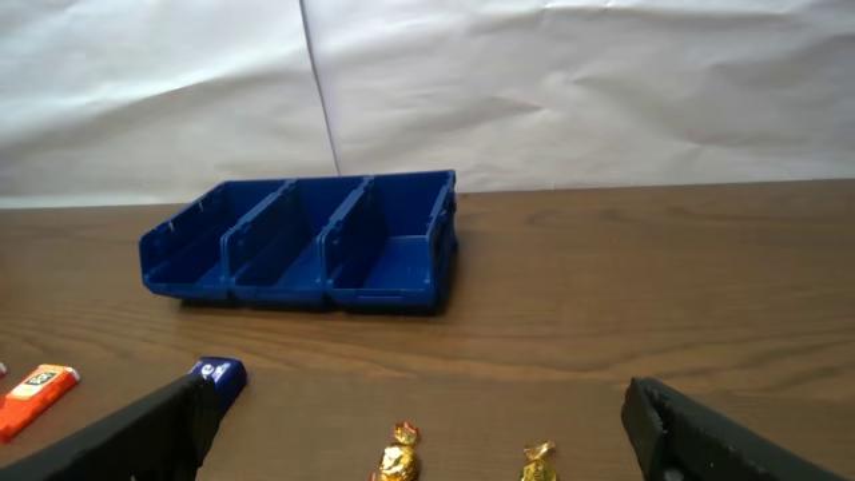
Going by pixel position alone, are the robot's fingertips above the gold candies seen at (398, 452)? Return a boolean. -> true
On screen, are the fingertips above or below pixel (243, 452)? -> above
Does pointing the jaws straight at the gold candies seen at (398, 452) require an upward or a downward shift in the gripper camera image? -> down
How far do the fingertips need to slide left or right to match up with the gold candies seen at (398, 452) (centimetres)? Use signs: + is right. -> -1.8
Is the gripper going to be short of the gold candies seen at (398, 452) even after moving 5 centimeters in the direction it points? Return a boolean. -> true
